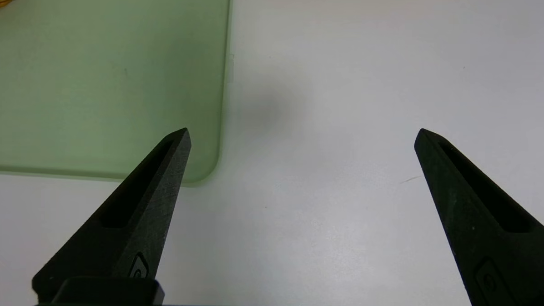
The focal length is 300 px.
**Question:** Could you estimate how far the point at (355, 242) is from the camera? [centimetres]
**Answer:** 30.6 centimetres

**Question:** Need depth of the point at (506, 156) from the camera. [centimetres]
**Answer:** 30.8 centimetres

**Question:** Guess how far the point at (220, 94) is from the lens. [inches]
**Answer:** 12.2 inches

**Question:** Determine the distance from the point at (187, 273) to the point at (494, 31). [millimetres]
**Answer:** 416 millimetres

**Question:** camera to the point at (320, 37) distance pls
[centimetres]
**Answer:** 31.2 centimetres

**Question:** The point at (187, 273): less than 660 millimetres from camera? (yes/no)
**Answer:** yes

